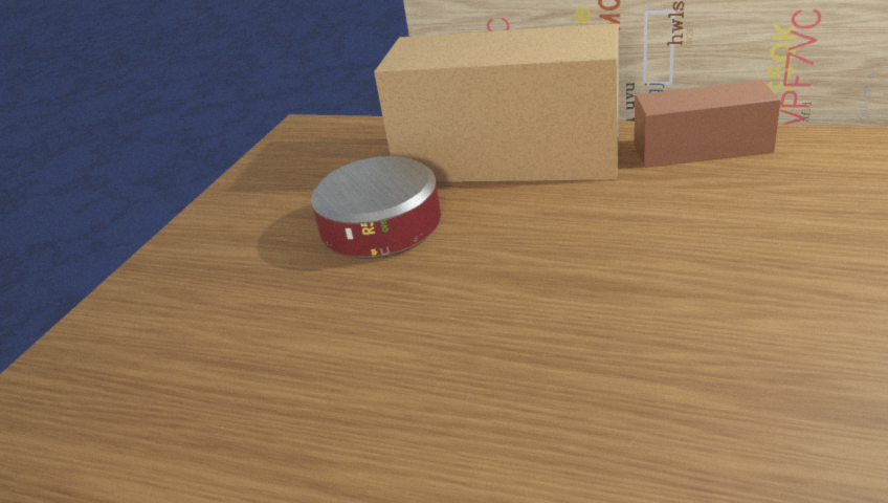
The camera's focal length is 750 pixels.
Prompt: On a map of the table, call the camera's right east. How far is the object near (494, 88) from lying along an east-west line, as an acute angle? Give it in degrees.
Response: Approx. 12 degrees.

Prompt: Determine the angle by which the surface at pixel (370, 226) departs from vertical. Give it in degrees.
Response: Approx. 1 degree.

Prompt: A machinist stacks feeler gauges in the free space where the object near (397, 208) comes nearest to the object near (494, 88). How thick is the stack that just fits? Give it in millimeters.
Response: Approx. 18 millimeters.

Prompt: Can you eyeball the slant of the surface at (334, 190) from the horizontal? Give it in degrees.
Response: Approx. 0 degrees.

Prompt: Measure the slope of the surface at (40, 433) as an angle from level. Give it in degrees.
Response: Approx. 0 degrees.

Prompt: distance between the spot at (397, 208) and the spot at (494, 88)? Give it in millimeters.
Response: Approx. 112 millimeters.

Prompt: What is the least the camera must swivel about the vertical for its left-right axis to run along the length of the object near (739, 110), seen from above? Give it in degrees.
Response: Approx. 0 degrees.

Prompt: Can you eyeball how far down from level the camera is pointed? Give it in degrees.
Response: Approx. 34 degrees.

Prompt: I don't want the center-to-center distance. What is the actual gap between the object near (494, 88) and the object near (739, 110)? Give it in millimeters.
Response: Approx. 12 millimeters.

